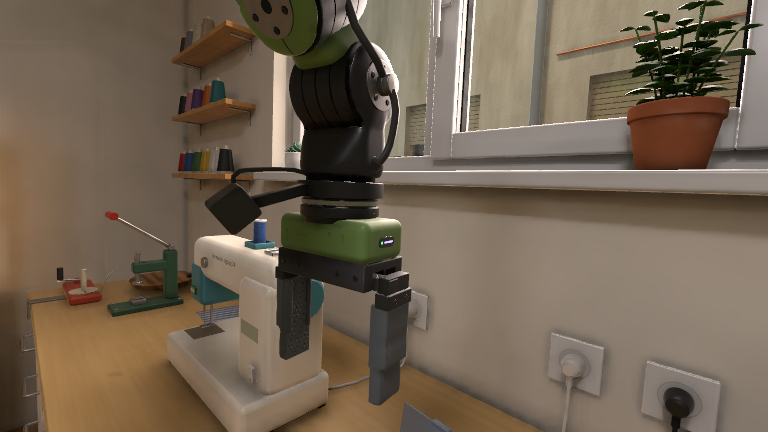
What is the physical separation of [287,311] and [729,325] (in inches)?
23.16

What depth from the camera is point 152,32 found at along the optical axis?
179.2 centimetres

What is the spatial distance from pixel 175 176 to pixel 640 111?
1.860 metres

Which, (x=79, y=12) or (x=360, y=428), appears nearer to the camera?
(x=360, y=428)

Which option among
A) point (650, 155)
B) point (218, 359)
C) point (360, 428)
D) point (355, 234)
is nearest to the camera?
point (355, 234)

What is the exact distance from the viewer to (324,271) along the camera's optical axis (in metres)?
0.269

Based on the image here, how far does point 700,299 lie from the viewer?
0.503m

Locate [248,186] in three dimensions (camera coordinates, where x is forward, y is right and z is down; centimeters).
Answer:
(144.6, -55.6, -12.1)

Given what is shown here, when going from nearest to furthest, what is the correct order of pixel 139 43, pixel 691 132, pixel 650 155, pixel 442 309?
pixel 691 132 → pixel 650 155 → pixel 442 309 → pixel 139 43

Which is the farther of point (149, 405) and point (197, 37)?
point (197, 37)

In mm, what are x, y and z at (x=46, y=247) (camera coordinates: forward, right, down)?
(1575, -1509, 141)

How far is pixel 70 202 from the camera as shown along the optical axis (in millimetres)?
1620

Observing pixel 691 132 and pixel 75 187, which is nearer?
pixel 691 132

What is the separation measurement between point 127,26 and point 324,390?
1989 mm

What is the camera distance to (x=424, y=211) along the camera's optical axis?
2.747ft

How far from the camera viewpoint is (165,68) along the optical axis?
6.056 ft

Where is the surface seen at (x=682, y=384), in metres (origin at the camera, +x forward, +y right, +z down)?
(0.512, 0.434, 0.245)

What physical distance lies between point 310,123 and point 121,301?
132.5 cm

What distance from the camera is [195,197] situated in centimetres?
189.2

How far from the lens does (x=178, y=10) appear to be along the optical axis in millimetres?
1866

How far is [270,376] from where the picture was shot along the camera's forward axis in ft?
1.952

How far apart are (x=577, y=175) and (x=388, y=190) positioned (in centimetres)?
46.5

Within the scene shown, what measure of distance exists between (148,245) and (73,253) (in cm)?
29.8
